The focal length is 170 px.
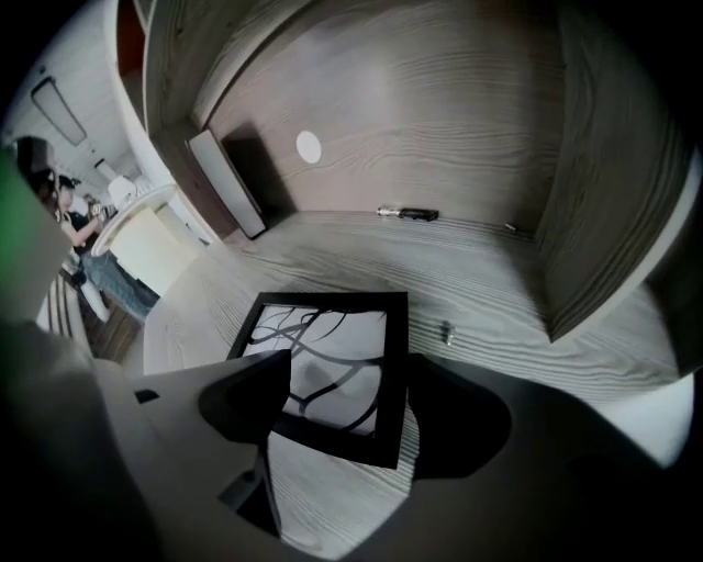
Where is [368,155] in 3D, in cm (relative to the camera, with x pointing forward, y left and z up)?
(17.9, -2.3, 15.1)

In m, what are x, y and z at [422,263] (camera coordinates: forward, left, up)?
(0.153, -0.070, 0.012)

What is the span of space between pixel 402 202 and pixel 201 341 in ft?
1.089

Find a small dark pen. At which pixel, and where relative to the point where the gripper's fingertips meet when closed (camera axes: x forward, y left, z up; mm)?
[408, 212], offset (97, -83, 137)

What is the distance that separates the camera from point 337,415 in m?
0.091

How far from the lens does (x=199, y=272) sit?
313mm

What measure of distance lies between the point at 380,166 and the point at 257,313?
0.226m

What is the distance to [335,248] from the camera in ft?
0.687

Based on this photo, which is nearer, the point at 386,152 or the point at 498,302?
the point at 498,302

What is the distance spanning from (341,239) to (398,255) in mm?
84

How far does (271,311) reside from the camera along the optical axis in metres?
0.161

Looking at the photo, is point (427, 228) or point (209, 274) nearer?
point (427, 228)

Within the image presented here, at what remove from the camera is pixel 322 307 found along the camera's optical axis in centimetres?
14.5

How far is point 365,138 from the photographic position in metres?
0.163

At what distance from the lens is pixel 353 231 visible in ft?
0.740

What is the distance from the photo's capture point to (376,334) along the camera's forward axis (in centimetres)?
11.7

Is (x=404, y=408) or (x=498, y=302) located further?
(x=498, y=302)

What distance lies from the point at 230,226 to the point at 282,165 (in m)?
0.263
